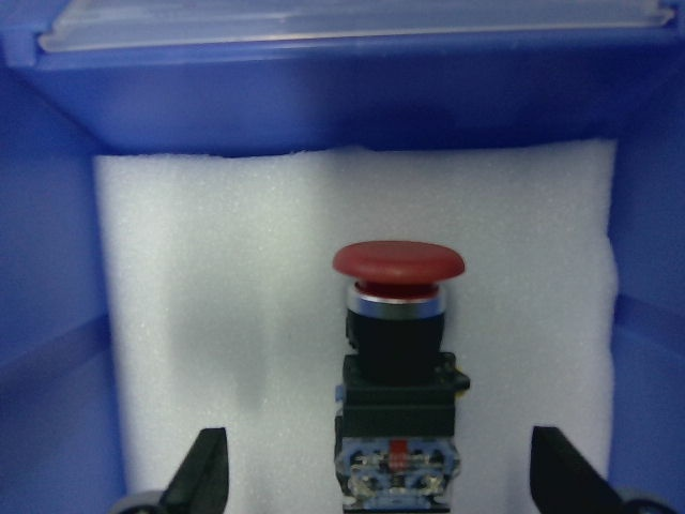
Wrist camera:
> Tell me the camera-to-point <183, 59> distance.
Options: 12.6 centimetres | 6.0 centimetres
12.6 centimetres
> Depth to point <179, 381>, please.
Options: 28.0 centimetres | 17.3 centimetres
17.3 centimetres
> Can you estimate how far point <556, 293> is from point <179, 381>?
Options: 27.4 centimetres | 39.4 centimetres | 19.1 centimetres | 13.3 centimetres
13.3 centimetres
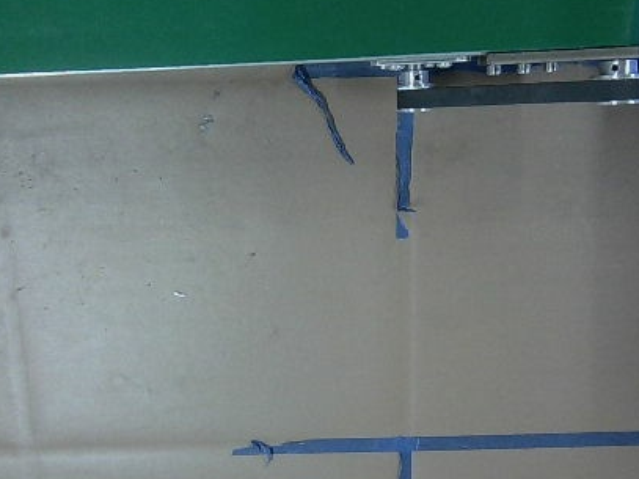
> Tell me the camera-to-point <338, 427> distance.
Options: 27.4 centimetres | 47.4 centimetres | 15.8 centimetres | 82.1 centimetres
47.4 centimetres
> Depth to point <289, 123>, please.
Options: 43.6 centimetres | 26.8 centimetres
43.6 centimetres
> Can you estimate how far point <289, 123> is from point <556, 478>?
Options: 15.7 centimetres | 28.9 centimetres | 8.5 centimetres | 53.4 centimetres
28.9 centimetres
